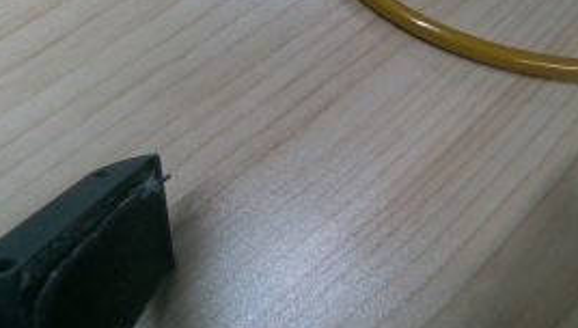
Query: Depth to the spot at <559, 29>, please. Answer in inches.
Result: 4.3
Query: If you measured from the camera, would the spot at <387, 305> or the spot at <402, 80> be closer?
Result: spot at <387, 305>
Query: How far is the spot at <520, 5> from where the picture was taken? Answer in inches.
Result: 4.5
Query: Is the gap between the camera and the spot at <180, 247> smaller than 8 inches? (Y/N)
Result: Y.
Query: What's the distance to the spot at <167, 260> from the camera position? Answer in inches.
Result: 3.4
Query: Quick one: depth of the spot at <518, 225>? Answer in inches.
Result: 3.6
